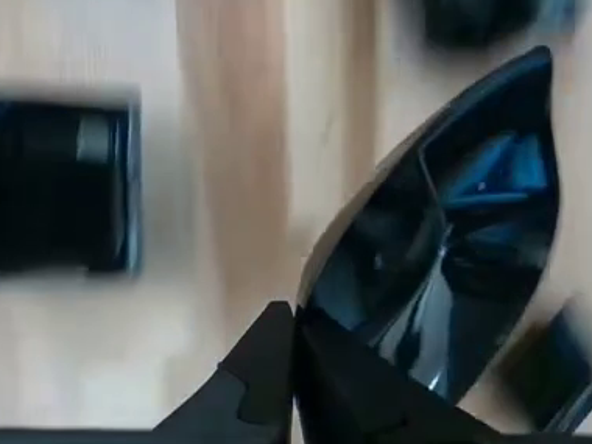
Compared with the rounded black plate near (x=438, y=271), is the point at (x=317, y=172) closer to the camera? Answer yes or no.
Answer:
No.
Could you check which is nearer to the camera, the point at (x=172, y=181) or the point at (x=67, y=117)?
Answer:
The point at (x=67, y=117).
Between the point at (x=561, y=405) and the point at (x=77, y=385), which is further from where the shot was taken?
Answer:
The point at (x=561, y=405).
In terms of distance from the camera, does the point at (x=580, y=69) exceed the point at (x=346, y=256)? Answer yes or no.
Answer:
Yes.
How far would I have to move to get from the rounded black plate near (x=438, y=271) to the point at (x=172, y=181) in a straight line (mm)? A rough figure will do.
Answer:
Approximately 111 millimetres.
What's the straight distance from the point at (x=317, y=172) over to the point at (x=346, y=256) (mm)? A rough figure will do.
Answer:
Approximately 116 millimetres.
